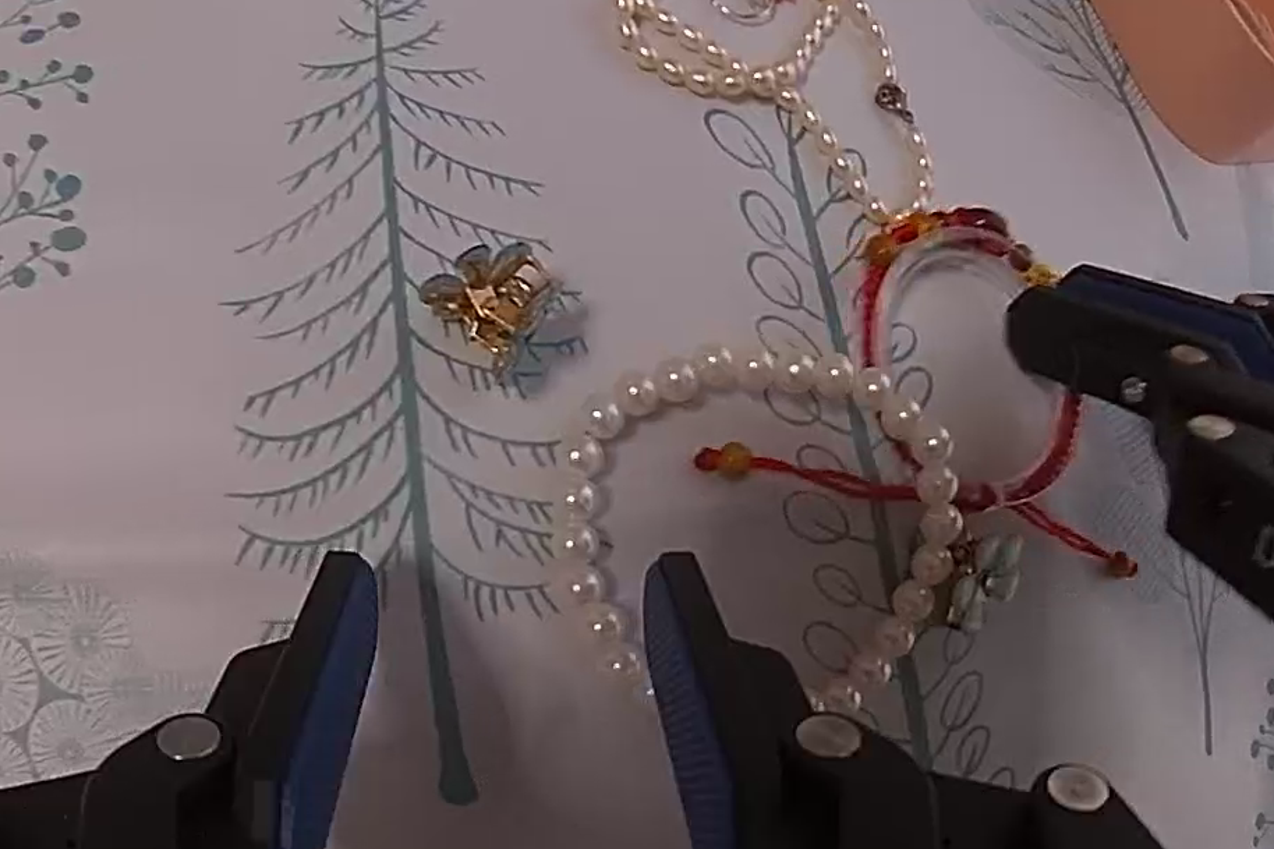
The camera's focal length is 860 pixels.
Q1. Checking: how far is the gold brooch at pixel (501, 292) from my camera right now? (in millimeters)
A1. Its depth is about 143 mm.

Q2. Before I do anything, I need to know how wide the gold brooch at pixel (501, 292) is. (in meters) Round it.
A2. Around 0.02 m, I'd say.

